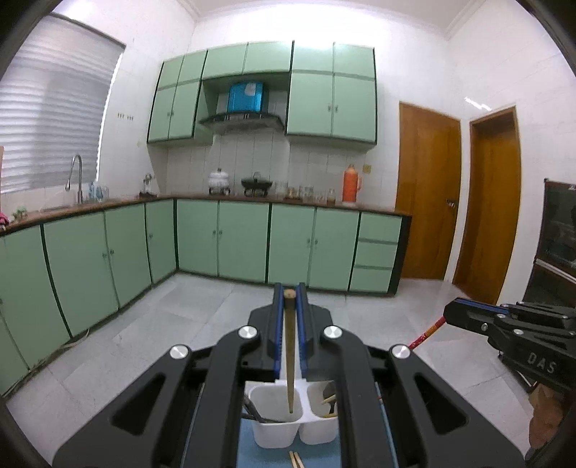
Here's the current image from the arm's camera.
- Guess how far point (x=143, y=108) is from the lens. (Unit: m) Number only.
= 1.71
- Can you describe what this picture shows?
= A blue and black frame holding a thin wooden stick appears in front of a tiled kitchen with green cupboards, a dark worktop and wooden doors.
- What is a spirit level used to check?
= A spirit level is used to check whether a surface is perfectly horizontal or vertical.
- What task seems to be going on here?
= Handling a thin stick over white containers
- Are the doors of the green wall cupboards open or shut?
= Shut
- Quick one: depth of the green cabinets at pixel (x=223, y=241)? (Unit: m) Number only.
= 1.95
- Depth comparison between point (x=297, y=194) and point (x=147, y=363): which is farther?
= point (x=297, y=194)
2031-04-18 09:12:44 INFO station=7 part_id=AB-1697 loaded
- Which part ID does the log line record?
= The log line records part ID AB-1697.
- If I'm looking through this camera, how far away is point (x=263, y=261)? (Unit: m) Number only.
= 1.94
